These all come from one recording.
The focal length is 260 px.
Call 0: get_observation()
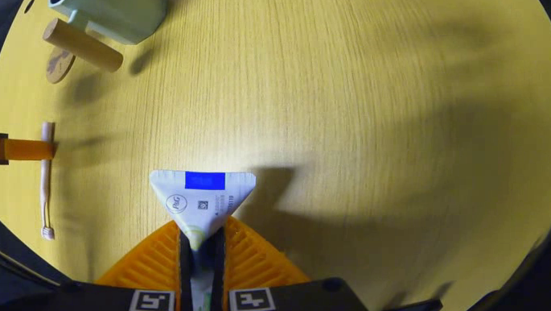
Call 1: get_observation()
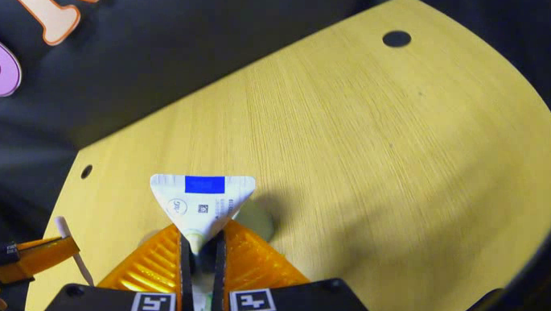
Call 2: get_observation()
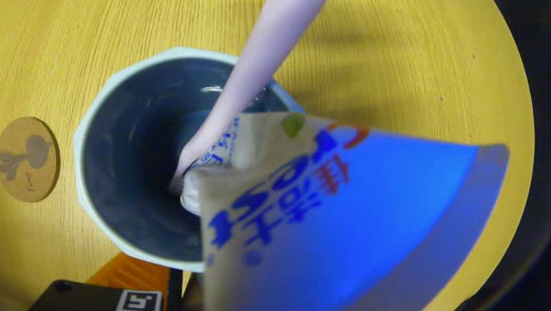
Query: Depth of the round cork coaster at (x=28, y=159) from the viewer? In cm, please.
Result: 14.2 cm
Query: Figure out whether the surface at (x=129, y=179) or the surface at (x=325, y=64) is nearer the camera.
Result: the surface at (x=129, y=179)
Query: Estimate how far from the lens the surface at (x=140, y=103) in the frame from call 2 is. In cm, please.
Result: 8.8 cm
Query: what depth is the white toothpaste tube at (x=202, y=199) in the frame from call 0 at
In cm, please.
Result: 11.9 cm
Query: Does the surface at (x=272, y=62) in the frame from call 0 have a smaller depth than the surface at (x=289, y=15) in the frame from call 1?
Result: yes
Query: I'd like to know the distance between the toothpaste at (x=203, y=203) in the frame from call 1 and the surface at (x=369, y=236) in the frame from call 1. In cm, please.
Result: 21.7 cm
